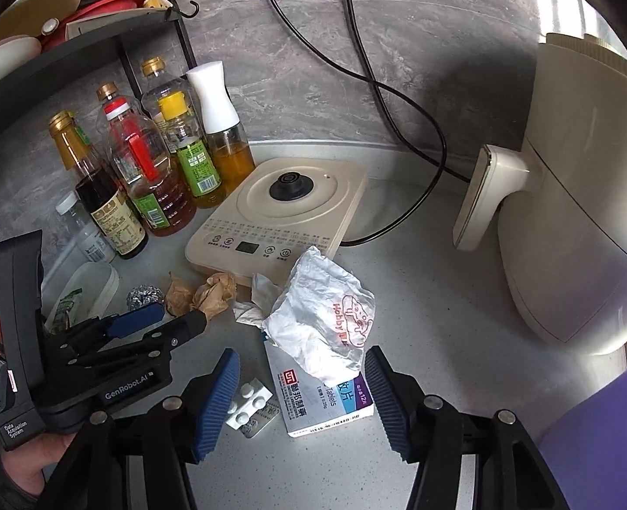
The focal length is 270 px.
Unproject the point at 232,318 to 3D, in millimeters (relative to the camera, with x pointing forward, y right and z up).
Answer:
(251, -80, -62)

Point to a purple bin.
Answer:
(598, 441)

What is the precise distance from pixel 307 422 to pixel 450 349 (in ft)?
0.44

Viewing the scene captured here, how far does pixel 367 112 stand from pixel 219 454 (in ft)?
1.36

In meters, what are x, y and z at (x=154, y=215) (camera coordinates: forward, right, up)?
(0.330, -0.224, 0.061)

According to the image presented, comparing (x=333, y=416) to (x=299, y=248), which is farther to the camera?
(x=299, y=248)

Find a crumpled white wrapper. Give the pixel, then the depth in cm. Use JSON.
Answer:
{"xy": [323, 323], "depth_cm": 17.9}

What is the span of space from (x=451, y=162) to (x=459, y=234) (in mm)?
147

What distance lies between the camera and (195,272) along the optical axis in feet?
0.98

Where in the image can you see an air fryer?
(563, 201)

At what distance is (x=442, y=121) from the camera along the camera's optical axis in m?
0.29

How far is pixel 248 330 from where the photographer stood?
0.24 meters

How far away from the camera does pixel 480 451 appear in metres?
0.05

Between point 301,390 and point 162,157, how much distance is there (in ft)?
1.08

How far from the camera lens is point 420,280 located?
251 millimetres

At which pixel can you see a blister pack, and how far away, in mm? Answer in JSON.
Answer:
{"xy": [253, 402], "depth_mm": 171}

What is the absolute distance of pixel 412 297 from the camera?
9.48 inches

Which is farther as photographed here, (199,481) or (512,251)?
(512,251)

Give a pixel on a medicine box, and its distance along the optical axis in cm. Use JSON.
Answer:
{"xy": [327, 398], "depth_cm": 16.8}

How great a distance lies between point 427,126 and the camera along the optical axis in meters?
0.31

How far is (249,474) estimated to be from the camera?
0.489 ft

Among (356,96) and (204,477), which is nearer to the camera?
(204,477)

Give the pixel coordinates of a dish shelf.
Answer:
[63, 48]
